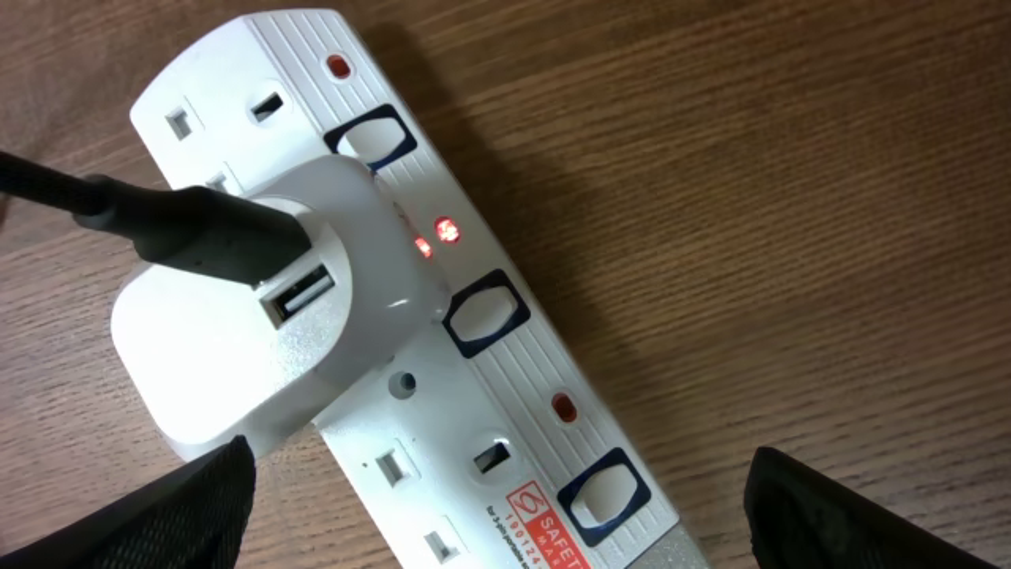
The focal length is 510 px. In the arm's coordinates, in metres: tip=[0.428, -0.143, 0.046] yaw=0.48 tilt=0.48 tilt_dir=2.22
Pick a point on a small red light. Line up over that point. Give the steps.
Small red light: pixel (447, 233)
Spot straight below the gripper: (511, 431)
Gap right in the image ≈ -0.017 m
Gap up in the image ≈ 0.049 m
Image right, in the arm's axes = (cos(yaw), sin(yaw)) = (cos(0.48), sin(0.48)) = (0.887, 0.462)
Image up, in the arm's axes = (-sin(yaw), cos(yaw)) = (-0.462, 0.887)
Move = gap right · image right + gap up · image up = -0.017 · (0.887, 0.462) + 0.049 · (-0.462, 0.887) = (-0.038, 0.036) m
New position = tip + move = (0.428, -0.143) + (-0.038, 0.036) = (0.390, -0.107) m
Distance to move = √((-0.038)² + 0.036²) = 0.052 m
Lined up before moving (within 0.02 m)? 0.052 ≥ 0.02, so no
